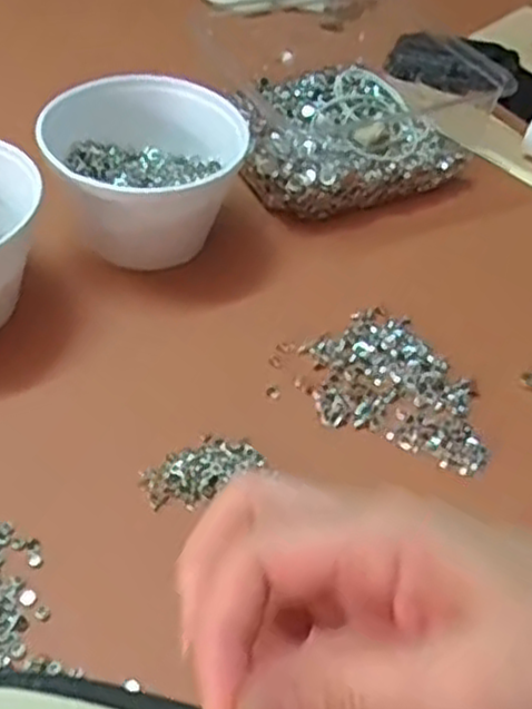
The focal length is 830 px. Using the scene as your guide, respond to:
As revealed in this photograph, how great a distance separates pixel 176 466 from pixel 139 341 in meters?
0.106

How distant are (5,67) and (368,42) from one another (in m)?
0.342

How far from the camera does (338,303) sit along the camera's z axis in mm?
562

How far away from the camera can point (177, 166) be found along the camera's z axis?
22.61 inches

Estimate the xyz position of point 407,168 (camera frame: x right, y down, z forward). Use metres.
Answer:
(0.105, -0.139, 0.617)

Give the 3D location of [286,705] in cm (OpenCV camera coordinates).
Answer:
(0.5, 8.5, 21.0)

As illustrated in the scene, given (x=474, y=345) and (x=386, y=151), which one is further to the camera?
(x=474, y=345)

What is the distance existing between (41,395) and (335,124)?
33.9 centimetres

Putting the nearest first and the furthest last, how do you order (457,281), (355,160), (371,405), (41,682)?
(41,682) < (371,405) < (355,160) < (457,281)

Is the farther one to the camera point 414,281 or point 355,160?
point 414,281

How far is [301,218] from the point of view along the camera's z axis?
0.594 m

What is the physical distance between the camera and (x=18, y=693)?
249 mm

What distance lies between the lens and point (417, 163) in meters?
0.623

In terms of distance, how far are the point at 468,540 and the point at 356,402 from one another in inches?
10.24

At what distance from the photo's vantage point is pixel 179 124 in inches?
22.50

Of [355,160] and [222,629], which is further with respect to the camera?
[355,160]

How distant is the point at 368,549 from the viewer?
0.216 metres

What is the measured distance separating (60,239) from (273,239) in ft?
0.480

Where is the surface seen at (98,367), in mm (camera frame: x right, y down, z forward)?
(-100, 8, 493)

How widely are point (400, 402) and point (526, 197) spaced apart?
0.287 meters

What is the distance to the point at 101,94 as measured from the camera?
0.564 metres

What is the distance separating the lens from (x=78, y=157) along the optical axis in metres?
0.545

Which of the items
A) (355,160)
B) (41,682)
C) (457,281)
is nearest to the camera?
(41,682)
